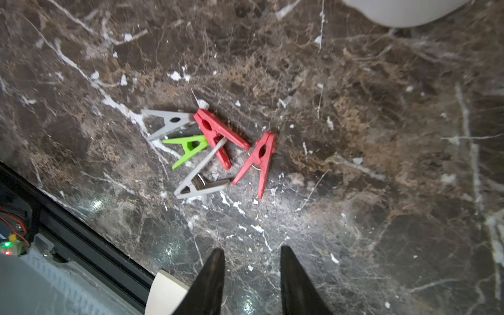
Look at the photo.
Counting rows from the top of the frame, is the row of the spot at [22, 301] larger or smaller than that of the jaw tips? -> The row number is larger for the spot at [22, 301].
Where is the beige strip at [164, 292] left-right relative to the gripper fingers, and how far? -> 4.2 inches to the left, more or less.
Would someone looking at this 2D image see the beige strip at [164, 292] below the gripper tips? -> Yes.
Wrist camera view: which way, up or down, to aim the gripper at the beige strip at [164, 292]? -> Down.
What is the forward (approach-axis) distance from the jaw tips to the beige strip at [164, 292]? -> 2.3 inches.
